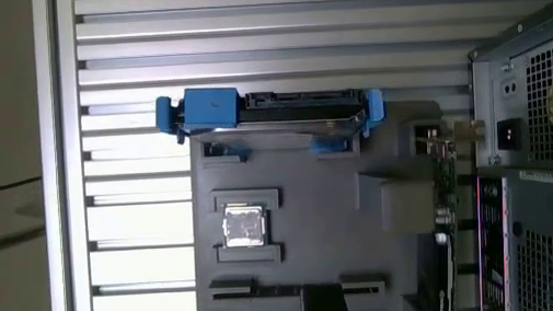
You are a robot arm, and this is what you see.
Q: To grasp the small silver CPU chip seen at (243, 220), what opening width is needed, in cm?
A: 3.4 cm
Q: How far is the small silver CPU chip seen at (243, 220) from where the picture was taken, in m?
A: The small silver CPU chip seen at (243, 220) sits about 0.359 m away.
